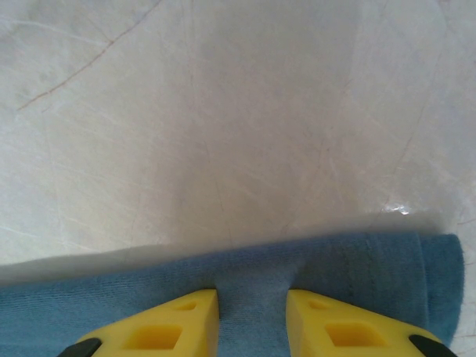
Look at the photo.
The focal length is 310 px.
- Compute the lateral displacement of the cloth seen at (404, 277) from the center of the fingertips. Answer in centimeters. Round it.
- 4 centimeters right
